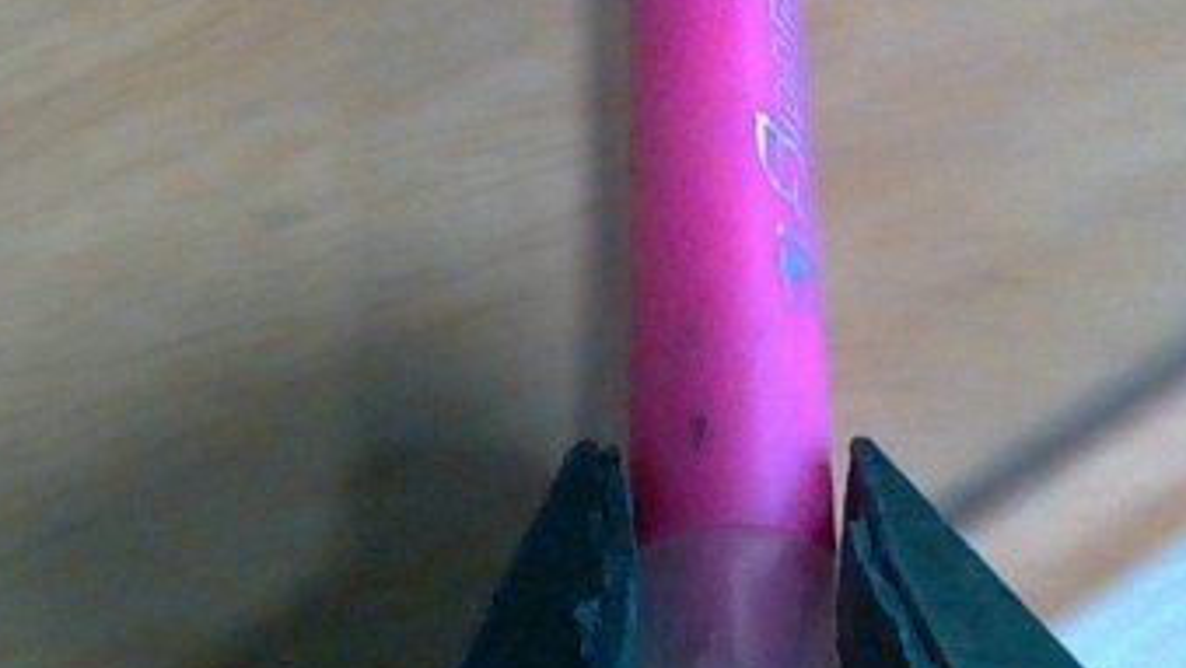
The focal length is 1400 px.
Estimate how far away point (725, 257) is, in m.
0.107
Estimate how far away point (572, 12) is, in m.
0.156
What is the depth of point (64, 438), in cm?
12.7
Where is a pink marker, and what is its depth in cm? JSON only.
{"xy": [725, 239], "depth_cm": 10.8}
